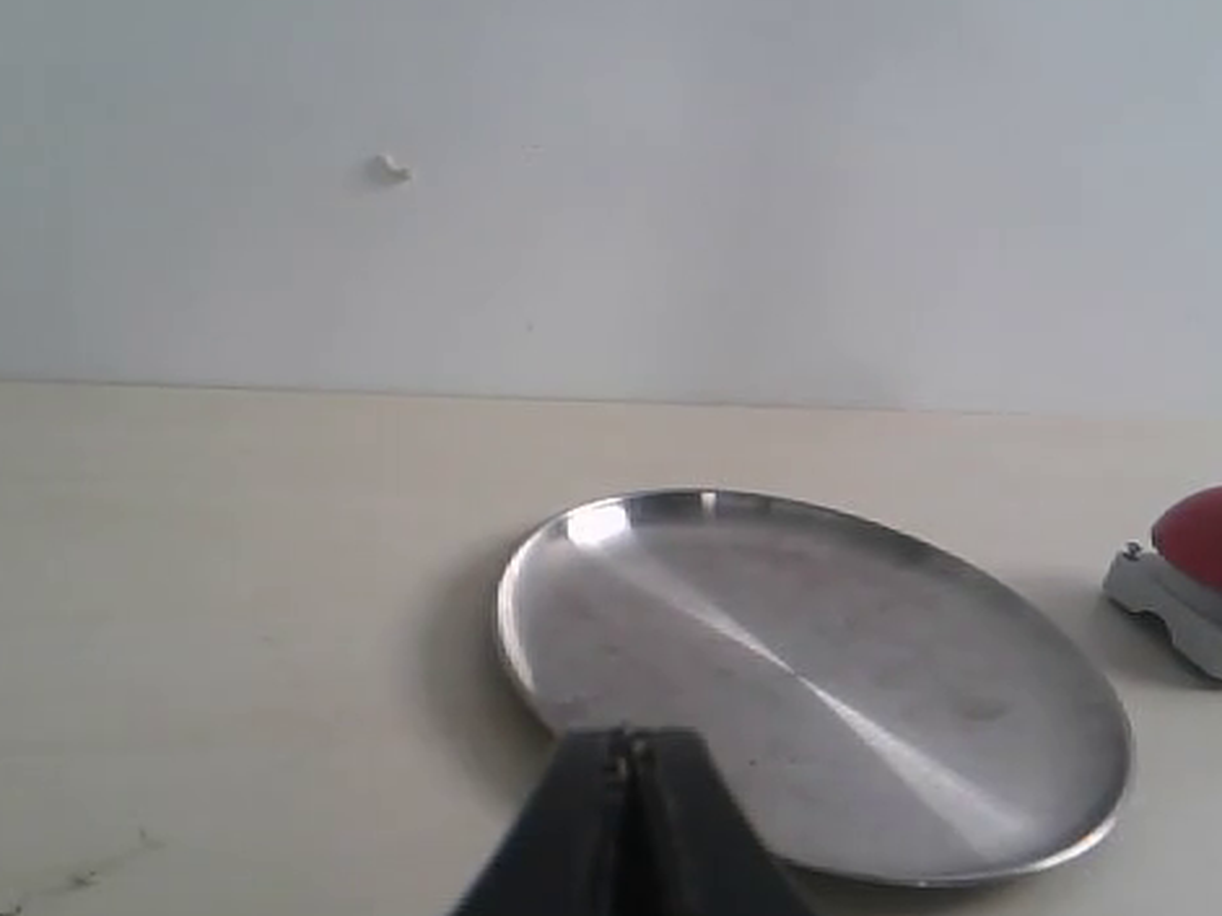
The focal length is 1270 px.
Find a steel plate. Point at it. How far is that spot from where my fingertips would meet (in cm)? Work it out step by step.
Where the fingertips would meet: pixel (639, 822), depth ≈ 12.0 cm
Steel plate: pixel (911, 733), depth ≈ 50.5 cm
Ahead = object depth - fingertip depth = 50.5 - 12.0 = 38.5 cm
Right of the fingertips ≈ 11.3 cm
Down from the fingertips ≈ 6.7 cm
Total distance = √(ahead² + right² + down²) = √(38.5² + 11.3² + 6.7²) = 40.7 cm
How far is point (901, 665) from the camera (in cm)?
54.8
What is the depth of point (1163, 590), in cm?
61.6
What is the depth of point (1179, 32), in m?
0.747
